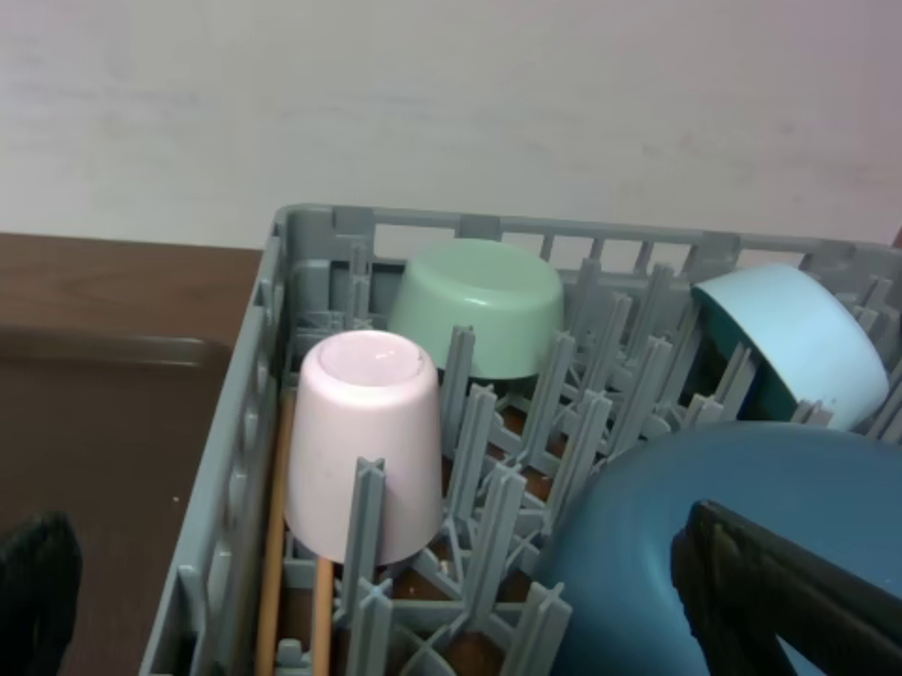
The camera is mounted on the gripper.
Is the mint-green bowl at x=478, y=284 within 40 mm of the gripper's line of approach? no
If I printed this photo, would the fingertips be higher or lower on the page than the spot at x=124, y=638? higher
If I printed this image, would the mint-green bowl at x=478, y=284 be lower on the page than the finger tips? no
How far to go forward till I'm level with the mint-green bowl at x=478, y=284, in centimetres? 26.9 cm
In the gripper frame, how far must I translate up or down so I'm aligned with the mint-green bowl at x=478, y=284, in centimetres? down 5.1 cm
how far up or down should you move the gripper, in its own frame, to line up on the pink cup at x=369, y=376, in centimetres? down 4.8 cm
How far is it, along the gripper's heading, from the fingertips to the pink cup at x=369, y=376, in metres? 0.148 m
